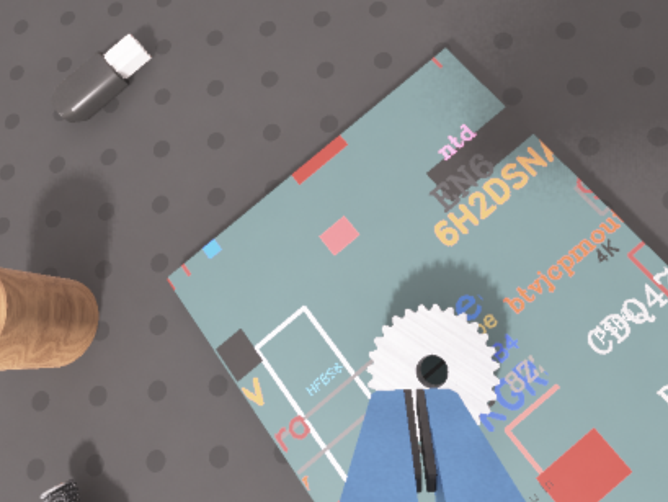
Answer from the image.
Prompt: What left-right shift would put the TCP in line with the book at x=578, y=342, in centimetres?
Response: 6.1 centimetres to the right.

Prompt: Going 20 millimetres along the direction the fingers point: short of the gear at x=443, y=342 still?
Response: Yes.

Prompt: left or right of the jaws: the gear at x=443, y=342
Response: Right.

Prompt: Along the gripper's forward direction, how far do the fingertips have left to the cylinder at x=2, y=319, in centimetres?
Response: 6.3 centimetres.

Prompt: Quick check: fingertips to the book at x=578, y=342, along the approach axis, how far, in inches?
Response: 2.3 inches.

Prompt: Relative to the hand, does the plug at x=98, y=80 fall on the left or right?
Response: Left.

